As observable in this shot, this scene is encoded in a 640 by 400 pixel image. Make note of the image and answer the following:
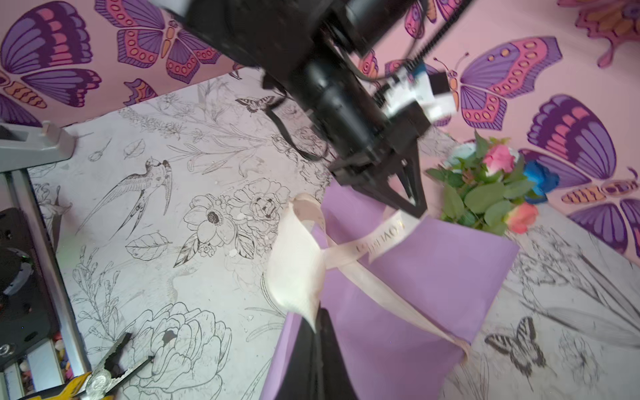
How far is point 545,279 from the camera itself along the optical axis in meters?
0.368

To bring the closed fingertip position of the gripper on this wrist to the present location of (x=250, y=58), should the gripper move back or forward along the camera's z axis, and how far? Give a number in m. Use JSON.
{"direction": "forward", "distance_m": 0.056}

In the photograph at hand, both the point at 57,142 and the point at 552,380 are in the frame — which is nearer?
the point at 552,380

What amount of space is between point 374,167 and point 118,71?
58.5 centimetres

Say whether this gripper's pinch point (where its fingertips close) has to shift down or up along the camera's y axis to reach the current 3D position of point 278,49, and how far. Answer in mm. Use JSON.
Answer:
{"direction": "up", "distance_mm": 142}

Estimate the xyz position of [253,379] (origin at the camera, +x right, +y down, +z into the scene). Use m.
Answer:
(-0.069, 0.198, 0.257)

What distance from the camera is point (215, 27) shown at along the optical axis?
131 mm

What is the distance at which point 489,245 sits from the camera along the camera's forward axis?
0.332 metres

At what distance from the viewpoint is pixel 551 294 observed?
1.164ft

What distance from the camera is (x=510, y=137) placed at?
0.480 metres

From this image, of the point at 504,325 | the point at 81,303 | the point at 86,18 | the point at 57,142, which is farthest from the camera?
the point at 86,18

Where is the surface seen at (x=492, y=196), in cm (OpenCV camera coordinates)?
(28.7, 0.3, 36.1)

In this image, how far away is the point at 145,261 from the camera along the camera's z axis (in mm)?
311

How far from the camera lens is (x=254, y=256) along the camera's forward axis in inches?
13.07

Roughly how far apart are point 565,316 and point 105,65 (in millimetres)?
911

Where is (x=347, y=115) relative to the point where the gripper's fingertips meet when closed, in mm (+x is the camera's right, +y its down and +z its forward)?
(31, -115, 103)

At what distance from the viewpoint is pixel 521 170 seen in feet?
1.190

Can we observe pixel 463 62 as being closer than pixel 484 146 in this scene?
No

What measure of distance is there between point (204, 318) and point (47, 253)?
0.233m

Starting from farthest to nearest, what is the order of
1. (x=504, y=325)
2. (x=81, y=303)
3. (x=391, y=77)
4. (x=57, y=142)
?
(x=57, y=142), (x=504, y=325), (x=81, y=303), (x=391, y=77)

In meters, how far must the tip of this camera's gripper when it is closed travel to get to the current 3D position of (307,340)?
0.020

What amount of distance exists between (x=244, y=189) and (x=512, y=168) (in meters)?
0.451

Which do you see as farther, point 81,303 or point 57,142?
point 57,142

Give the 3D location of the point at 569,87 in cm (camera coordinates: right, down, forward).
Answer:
(44.2, -17.3, 38.9)

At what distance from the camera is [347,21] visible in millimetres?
172

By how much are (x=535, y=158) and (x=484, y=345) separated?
0.383 meters

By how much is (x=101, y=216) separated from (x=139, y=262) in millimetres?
101
